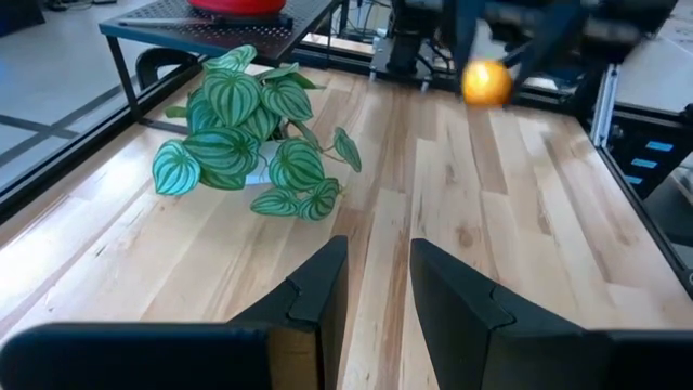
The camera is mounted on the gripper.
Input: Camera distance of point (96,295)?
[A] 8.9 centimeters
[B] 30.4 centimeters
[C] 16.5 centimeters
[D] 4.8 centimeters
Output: [B] 30.4 centimeters
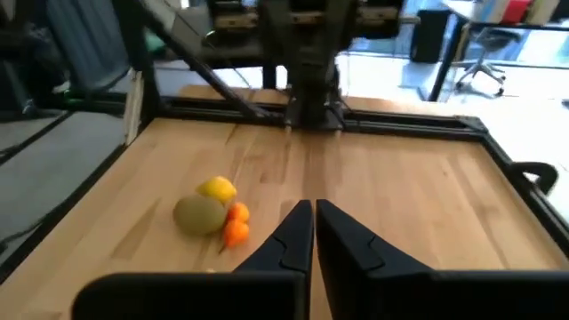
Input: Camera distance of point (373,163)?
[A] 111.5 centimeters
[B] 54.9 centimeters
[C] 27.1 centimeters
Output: [B] 54.9 centimeters
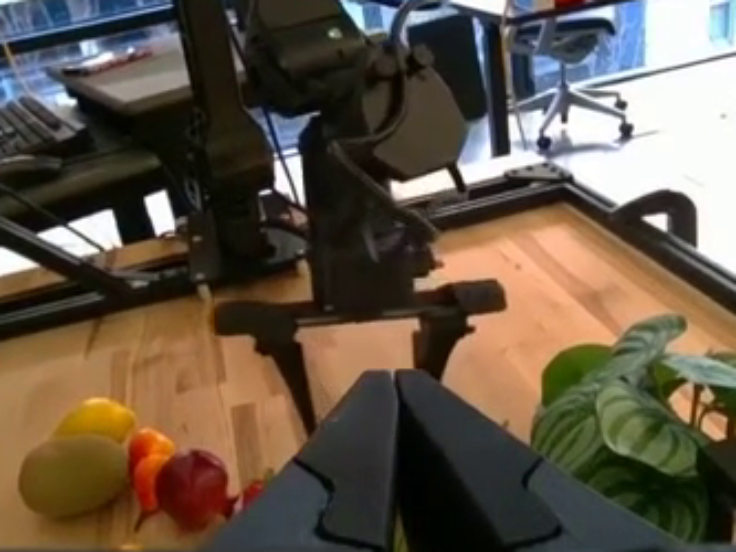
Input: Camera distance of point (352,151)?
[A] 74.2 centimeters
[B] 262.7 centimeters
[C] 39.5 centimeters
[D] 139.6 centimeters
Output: [C] 39.5 centimeters
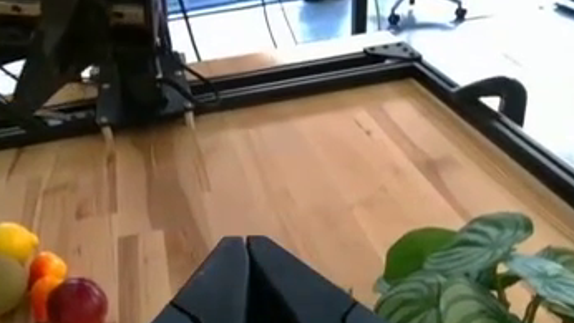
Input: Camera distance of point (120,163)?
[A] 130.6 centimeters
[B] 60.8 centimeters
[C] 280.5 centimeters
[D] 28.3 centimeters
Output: [B] 60.8 centimeters
